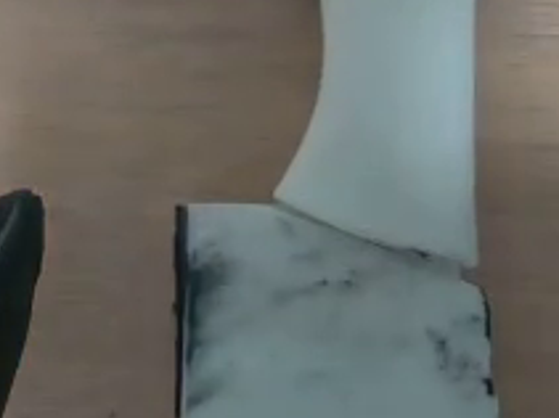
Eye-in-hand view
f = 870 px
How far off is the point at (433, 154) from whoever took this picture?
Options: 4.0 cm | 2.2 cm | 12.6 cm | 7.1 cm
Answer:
12.6 cm
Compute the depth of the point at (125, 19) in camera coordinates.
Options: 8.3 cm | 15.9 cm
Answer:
15.9 cm
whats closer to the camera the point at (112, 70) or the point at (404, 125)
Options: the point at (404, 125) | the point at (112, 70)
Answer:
the point at (404, 125)
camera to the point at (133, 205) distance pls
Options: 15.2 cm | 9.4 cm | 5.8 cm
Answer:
15.2 cm
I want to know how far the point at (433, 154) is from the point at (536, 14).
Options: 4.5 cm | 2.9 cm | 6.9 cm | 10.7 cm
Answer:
4.5 cm
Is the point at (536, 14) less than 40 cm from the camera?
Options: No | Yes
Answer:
Yes
